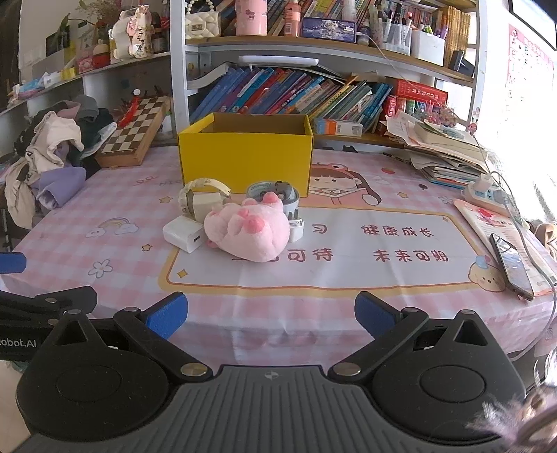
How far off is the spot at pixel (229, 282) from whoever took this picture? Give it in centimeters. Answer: 30.2 cm.
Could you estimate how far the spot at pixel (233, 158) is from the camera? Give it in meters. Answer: 0.438 m.
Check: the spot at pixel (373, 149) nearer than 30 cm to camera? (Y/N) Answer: N.
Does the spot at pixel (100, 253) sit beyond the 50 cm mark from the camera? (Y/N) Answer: N.
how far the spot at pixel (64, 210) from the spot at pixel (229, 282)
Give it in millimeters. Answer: 426 mm.
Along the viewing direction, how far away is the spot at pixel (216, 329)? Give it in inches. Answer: 10.1 in.
